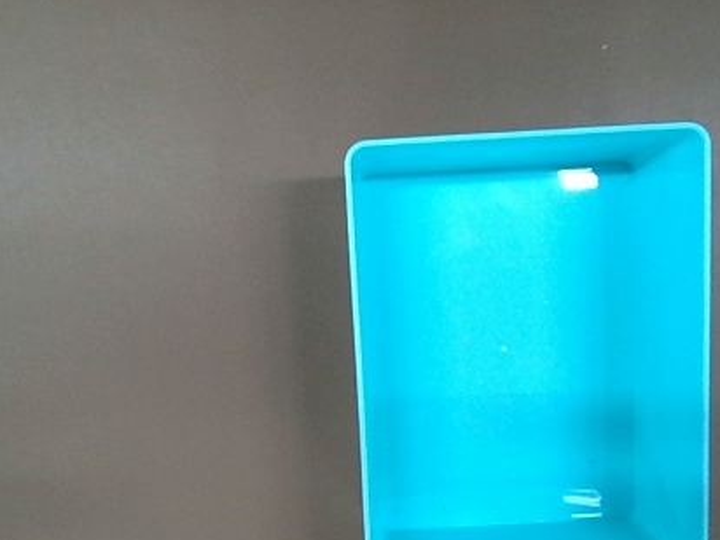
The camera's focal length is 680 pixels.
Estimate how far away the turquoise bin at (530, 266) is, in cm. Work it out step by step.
Real size ≈ 25.4 cm
Edge pixels: (357, 370), (708, 353)
Size in pixels = √((708 − 357)² + (370 − 353)²) = 351 px
Depth = focal length × real size / size in pixels = 680 × 25.4 / 351 = 49.2 cm
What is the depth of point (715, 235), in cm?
53.9
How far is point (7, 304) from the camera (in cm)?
55.7
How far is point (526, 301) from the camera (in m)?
0.545
